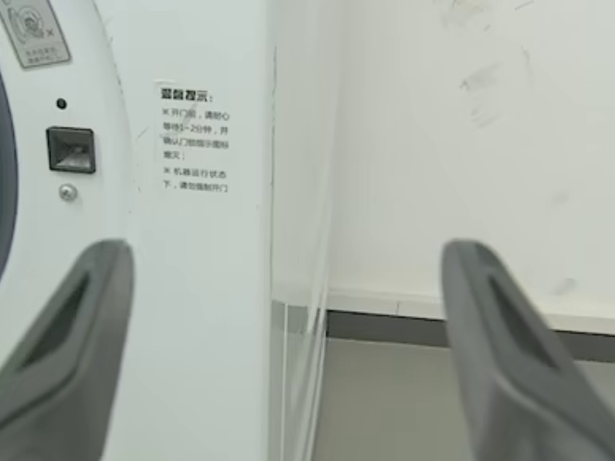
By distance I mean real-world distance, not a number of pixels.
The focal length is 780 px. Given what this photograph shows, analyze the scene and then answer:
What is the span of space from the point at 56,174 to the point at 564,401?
1.078ft

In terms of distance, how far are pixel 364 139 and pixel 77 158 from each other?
2.076 ft

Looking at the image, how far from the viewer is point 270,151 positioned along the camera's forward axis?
0.337 metres

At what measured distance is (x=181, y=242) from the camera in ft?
1.174

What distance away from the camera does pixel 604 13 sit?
2.875 feet

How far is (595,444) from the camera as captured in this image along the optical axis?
0.078m

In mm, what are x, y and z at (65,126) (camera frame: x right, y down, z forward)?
(-113, -49, 361)

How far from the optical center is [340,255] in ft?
3.395

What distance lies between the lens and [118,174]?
36.6cm

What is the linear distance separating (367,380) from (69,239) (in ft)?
2.242

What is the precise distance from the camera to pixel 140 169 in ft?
1.128

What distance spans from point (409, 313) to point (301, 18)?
713 mm

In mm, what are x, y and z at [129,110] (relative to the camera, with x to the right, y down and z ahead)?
(-77, -52, 333)

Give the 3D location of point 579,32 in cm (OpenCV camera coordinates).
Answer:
(30.4, -22.3, 88.8)

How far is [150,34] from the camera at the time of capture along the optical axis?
0.318m

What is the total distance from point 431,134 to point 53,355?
35.34 inches

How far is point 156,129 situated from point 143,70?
0.084 feet

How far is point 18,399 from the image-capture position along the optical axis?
0.270ft
